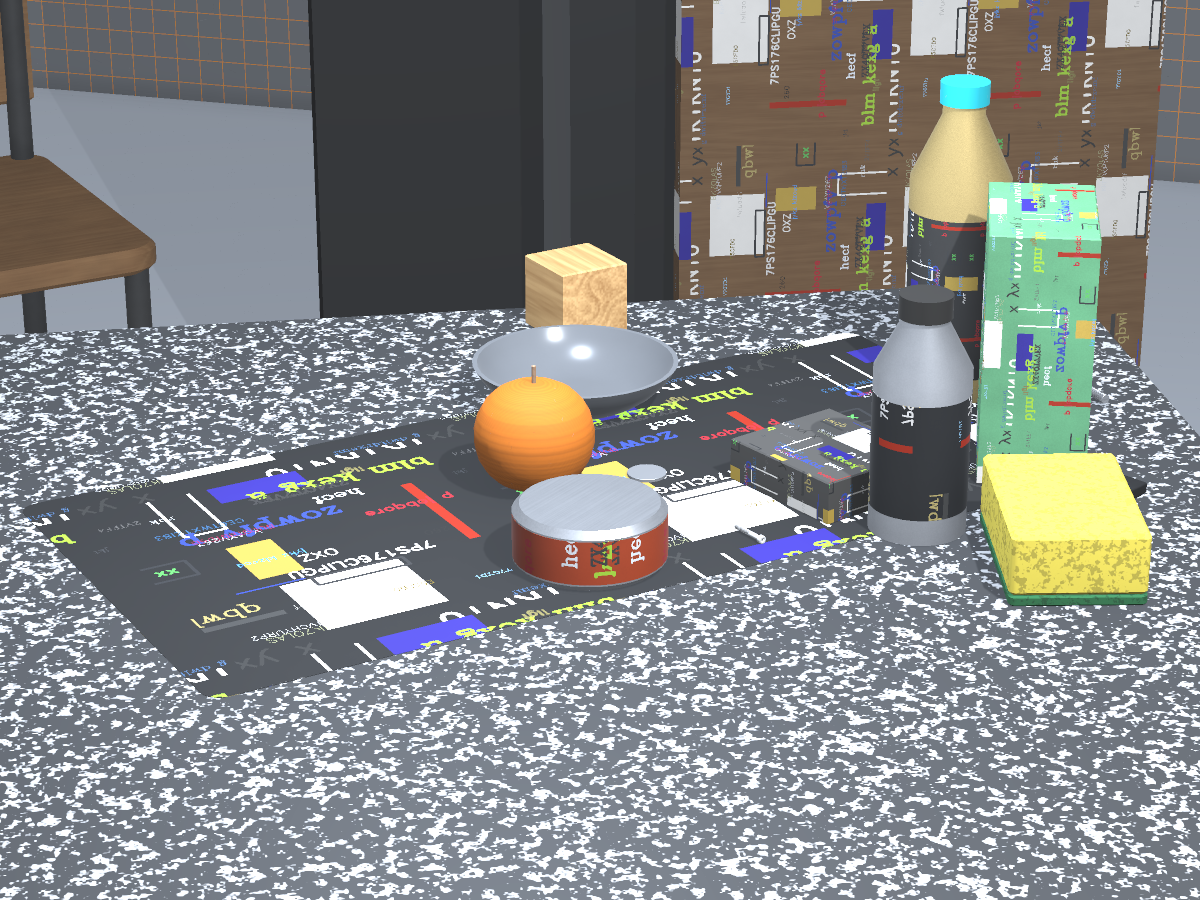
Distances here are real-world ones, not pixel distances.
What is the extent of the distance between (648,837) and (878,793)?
0.115 meters

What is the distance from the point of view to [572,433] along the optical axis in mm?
1705

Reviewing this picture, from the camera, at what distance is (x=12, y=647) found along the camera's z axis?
1.552 m

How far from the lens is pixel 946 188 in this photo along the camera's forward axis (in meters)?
1.810

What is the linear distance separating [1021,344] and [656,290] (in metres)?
1.901

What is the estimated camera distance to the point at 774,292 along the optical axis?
11.538 ft

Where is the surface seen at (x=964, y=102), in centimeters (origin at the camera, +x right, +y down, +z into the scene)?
(21.7, -20.7, 180.3)

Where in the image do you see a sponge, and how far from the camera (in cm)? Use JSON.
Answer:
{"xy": [1064, 530], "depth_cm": 158.8}

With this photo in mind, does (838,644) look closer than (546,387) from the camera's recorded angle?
Yes

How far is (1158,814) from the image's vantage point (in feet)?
4.570

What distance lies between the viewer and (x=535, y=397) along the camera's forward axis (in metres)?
1.705

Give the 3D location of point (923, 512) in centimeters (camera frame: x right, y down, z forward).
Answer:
(17.7, 3.4, 165.8)

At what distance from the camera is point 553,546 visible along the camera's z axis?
1604 millimetres

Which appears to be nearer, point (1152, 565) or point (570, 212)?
point (1152, 565)

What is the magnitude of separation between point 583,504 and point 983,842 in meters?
0.353

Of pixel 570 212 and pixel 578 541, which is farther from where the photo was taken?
pixel 570 212

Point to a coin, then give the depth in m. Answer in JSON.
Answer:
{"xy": [646, 473], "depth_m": 1.755}

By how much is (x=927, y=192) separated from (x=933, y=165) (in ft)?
0.054

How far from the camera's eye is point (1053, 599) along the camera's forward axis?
5.231 feet
